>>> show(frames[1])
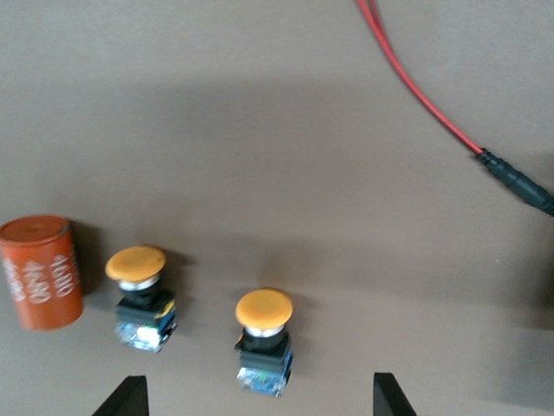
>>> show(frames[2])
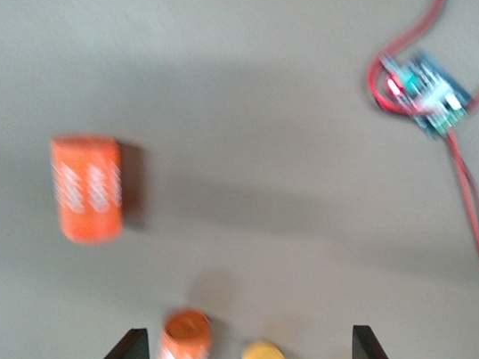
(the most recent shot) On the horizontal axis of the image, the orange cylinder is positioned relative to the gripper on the left.
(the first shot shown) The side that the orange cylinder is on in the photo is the left.
